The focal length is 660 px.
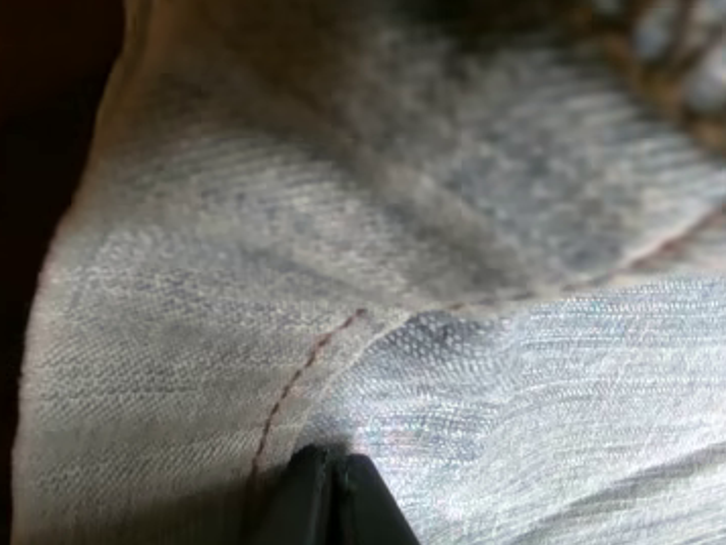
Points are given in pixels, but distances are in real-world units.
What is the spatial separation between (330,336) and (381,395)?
0.052 ft

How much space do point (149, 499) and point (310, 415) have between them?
0.076 feet

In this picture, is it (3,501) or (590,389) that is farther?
(590,389)

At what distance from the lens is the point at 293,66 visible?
7.0cm

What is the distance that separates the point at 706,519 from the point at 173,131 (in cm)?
15.0

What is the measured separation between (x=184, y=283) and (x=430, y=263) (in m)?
0.032

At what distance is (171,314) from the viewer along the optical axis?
0.076m

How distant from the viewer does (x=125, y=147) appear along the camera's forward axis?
0.225 feet

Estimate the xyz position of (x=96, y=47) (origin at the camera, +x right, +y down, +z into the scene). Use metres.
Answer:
(-0.029, -0.024, 0.070)

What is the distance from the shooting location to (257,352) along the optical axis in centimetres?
8.3

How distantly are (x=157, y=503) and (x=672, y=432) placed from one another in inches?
4.30

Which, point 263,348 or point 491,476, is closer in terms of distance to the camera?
point 263,348

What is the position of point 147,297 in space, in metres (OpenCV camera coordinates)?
(-0.024, 0.003, 0.074)

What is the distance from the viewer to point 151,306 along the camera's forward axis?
0.074 meters

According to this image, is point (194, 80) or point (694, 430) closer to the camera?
point (194, 80)

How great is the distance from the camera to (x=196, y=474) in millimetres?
84

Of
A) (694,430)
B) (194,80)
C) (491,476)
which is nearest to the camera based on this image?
(194,80)

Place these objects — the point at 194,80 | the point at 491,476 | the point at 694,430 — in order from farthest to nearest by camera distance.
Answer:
the point at 694,430 > the point at 491,476 > the point at 194,80

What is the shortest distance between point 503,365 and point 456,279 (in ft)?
0.088

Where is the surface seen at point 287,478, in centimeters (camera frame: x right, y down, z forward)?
(-0.9, 2.5, 8.2)

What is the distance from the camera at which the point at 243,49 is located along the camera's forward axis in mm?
68

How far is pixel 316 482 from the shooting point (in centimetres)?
8.1

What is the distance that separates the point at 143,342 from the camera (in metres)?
0.076
